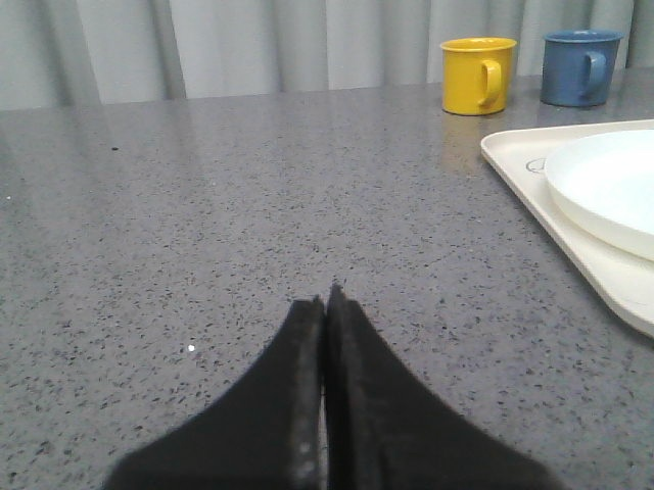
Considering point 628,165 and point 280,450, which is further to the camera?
point 628,165

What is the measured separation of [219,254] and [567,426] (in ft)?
0.670

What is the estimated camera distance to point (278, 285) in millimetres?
270

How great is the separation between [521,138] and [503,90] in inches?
4.69

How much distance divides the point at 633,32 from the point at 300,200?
596mm

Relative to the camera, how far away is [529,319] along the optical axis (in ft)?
0.759

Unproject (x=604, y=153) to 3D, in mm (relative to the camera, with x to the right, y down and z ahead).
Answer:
(208, -52, 380)

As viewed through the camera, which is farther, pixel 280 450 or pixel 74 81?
pixel 74 81

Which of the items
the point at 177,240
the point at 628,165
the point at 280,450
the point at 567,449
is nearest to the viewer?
the point at 280,450

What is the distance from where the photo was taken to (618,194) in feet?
1.104

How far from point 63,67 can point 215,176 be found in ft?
1.375

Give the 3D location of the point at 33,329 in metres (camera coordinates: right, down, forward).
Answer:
(-0.146, 0.053, 0.250)

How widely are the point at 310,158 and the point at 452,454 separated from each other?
1.323ft

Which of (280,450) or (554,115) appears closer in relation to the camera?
(280,450)

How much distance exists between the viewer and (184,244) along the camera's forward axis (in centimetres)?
32.0

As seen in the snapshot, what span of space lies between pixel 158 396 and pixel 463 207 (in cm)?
22.6

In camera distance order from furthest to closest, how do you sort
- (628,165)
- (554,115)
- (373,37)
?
(373,37) → (554,115) → (628,165)

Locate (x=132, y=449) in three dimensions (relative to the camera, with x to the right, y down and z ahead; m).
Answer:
(-0.073, 0.084, 0.188)

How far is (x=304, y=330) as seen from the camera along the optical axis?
0.102 m

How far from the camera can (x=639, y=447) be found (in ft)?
0.551

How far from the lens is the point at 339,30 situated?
2.191 feet

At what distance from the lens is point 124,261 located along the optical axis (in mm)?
306

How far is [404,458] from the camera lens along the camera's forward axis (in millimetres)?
61
